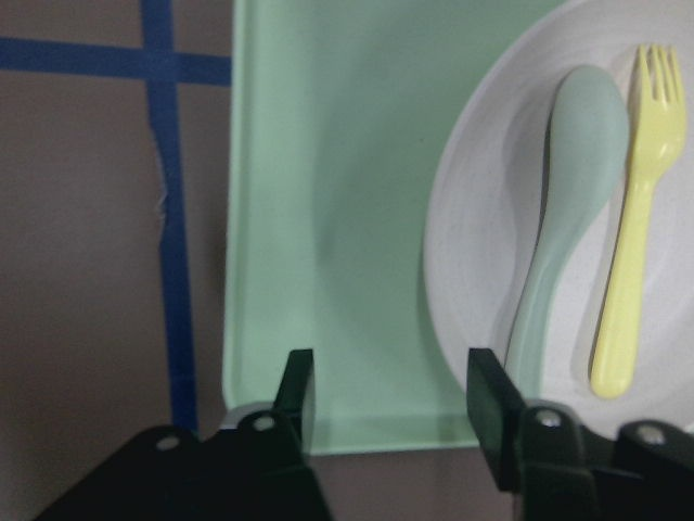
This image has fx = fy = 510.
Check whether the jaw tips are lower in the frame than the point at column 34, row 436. No.
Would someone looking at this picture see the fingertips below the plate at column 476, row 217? Yes.
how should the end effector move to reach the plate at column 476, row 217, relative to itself Right: 3.5 cm / up: 4.6 cm / forward: 5.1 cm.
